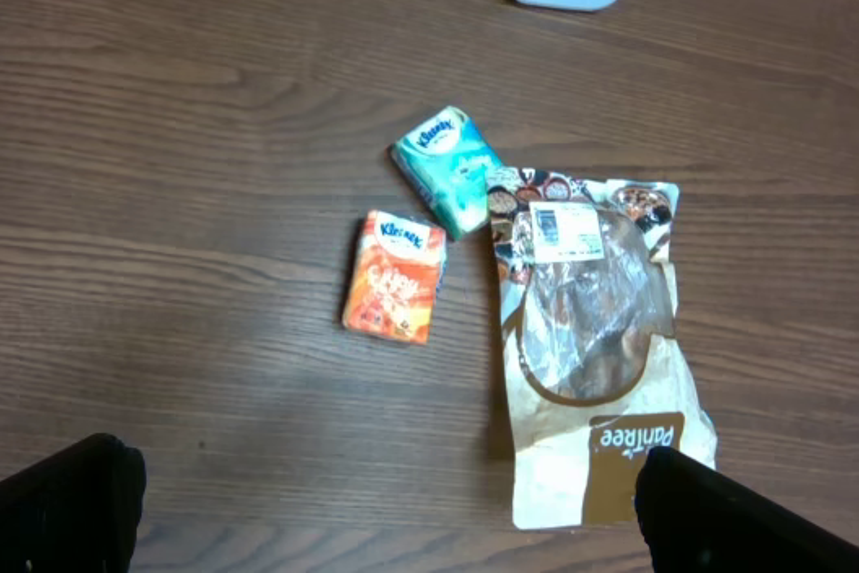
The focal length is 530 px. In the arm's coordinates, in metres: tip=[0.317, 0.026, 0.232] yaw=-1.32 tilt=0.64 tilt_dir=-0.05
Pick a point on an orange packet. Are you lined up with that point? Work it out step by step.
Orange packet: at (401, 261)
Where the gripper would land if lowered vertically: (298, 393)
Gap right in the picture: about 0.056 m
Gap up in the picture: about 0.079 m
Picture right, in the arm's axes = (cos(yaw), sin(yaw)) = (cos(-1.32), sin(-1.32)) = (0.248, -0.969)
Picture up, in the arm's axes = (-sin(yaw), cos(yaw)) = (0.969, 0.248)
Move = gap right * picture right + gap up * picture up = 0.056 * (0.248, -0.969) + 0.079 * (0.969, 0.248) = (0.090, -0.035) m
Goal = tip + move = (0.317, 0.026) + (0.090, -0.035) = (0.407, -0.009) m
Distance to move = sqrt(0.090^2 + (-0.035)^2) = 0.097 m
Lined up (within 0.02 m)? 0.097 >= 0.02, so no
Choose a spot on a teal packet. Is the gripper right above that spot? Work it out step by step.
Teal packet: at (446, 160)
Where the gripper would land if lowered vertically: (298, 393)
Gap right in the picture: about 0.086 m
Gap up in the picture: about 0.147 m
Picture right, in the arm's axes = (cos(yaw), sin(yaw)) = (cos(-1.32), sin(-1.32)) = (0.248, -0.969)
Picture up, in the arm's axes = (-sin(yaw), cos(yaw)) = (0.969, 0.248)
Move = gap right * picture right + gap up * picture up = 0.086 * (0.248, -0.969) + 0.147 * (0.969, 0.248) = (0.164, -0.047) m
Goal = tip + move = (0.317, 0.026) + (0.164, -0.047) = (0.481, -0.021) m
Distance to move = sqrt(0.164^2 + (-0.047)^2) = 0.171 m
Lined up (within 0.02 m)? 0.171 >= 0.02, so no
